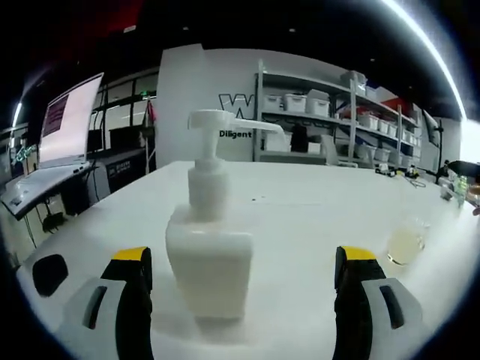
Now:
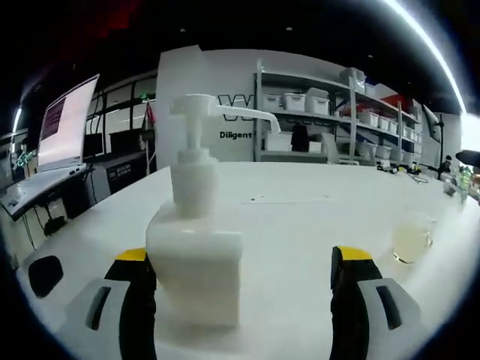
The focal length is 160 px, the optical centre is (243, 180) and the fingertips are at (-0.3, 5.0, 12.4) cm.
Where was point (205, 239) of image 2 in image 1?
[220, 240]
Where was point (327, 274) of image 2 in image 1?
[330, 274]
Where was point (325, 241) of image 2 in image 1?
[325, 241]
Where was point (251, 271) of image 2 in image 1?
[256, 269]
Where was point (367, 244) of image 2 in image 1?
[368, 245]
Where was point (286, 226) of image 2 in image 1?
[287, 226]
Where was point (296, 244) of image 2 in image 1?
[298, 244]
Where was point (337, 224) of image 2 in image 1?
[336, 226]
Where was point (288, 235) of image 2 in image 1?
[290, 236]
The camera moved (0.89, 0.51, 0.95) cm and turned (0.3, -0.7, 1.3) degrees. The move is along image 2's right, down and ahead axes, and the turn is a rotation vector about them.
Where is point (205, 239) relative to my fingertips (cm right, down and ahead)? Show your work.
Match in image 1: (220, 240)
Lens distortion: too large to triangulate
Depth ≈ 7.6 cm
Right of the camera ≈ -2.0 cm
Down from the camera ≈ 3.0 cm
From the fingertips = (right, down, depth) - fingertips = (-2.0, 3.0, 7.6) - (-0.3, 5.0, 12.4) = (-1.7, -2.0, -4.8) cm
Between the fingers? no
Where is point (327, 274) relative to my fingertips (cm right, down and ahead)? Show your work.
Match in image 1: (330, 274)
Lens distortion: too large to triangulate
Depth ≈ 16.4 cm
Right of the camera ≈ 11.2 cm
Down from the camera ≈ 12.6 cm
From the fingertips = (right, down, depth) - fingertips = (11.2, 12.6, 16.4) - (-0.3, 5.0, 12.4) = (11.5, 7.6, 4.0) cm
Between the fingers? no
